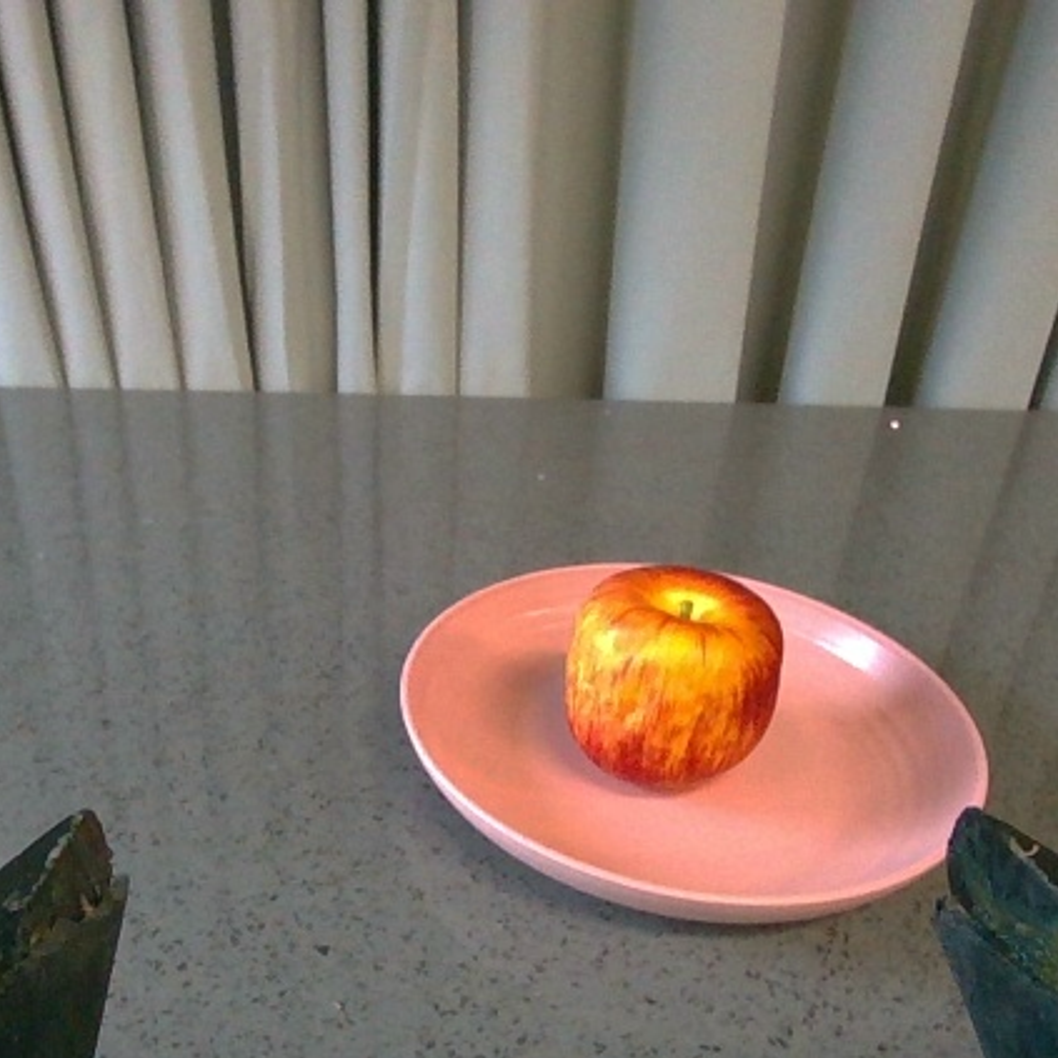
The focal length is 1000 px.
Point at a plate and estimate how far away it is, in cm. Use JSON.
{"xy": [874, 801], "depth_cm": 33.0}
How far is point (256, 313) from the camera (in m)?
0.712
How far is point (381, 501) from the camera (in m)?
0.569
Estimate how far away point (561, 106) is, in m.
0.638
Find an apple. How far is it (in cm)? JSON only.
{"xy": [674, 671], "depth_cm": 29.8}
